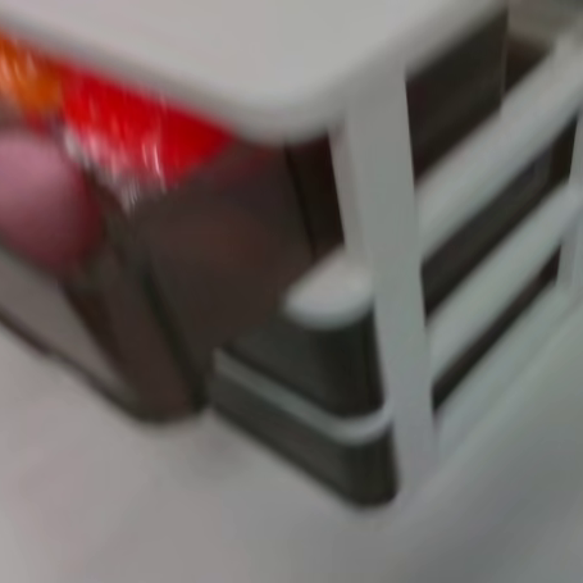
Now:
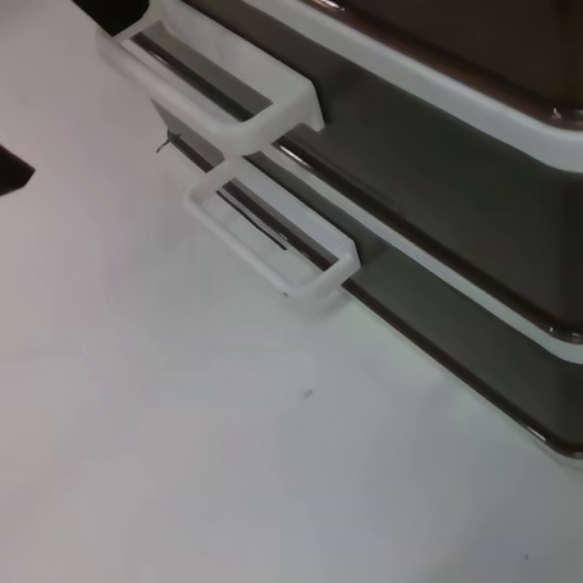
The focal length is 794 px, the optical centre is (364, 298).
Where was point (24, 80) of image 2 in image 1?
out of view
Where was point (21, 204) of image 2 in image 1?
out of view
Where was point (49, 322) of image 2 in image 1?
out of view
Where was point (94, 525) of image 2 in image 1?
out of view
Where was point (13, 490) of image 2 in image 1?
out of view
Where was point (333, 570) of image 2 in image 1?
out of view
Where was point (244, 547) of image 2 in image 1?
out of view
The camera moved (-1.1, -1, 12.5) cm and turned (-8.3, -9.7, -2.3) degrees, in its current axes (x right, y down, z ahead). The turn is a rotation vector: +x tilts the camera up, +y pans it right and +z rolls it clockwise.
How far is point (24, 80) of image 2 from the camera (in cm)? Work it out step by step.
In image 1: out of view, so can't triangulate
Depth by eye ~ 51.3 cm
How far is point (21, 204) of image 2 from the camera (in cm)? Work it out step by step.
In image 1: out of view, so can't triangulate
Depth by eye ~ 44.6 cm
